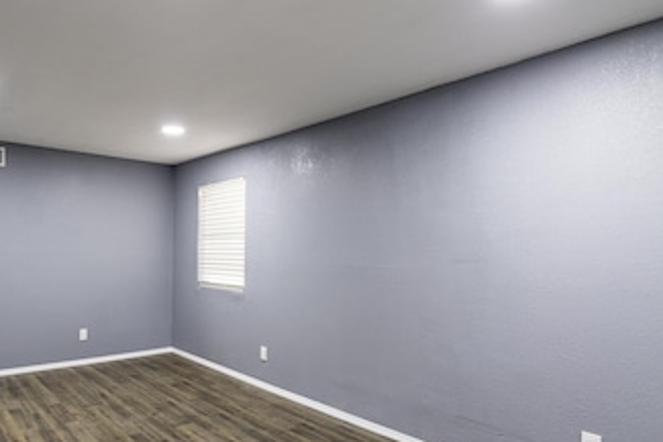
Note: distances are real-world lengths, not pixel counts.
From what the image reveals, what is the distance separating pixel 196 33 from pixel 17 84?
1.43 metres

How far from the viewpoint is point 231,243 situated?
4903mm

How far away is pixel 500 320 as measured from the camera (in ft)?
9.93

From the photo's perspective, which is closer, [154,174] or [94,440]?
[94,440]

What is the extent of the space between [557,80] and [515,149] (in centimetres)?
40

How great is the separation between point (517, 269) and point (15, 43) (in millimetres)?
3015

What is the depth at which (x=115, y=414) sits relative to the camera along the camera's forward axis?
338cm

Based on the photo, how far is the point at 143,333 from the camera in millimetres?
5301

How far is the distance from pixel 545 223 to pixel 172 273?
4.20 metres

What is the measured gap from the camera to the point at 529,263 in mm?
2960

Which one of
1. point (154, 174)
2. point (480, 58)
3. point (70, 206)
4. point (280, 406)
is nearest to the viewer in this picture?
point (480, 58)

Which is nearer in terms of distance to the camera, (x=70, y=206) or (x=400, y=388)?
(x=400, y=388)

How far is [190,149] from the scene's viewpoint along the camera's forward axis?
489 centimetres

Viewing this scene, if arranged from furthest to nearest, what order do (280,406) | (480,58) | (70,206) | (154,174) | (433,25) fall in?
(154,174) > (70,206) > (280,406) > (480,58) > (433,25)

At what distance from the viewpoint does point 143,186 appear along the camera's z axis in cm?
540

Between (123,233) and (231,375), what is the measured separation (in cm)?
208

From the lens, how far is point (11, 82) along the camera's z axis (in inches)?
107

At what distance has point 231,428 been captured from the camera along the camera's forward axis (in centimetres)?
334

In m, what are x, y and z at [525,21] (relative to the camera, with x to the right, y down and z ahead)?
(0.84, -0.92, 2.55)

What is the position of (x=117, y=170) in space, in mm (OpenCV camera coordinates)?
(-2518, -592, 5141)

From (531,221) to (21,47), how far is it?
2944 millimetres

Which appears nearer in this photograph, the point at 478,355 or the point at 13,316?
the point at 478,355

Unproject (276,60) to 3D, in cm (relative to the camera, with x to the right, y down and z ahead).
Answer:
(-35, -91, 275)
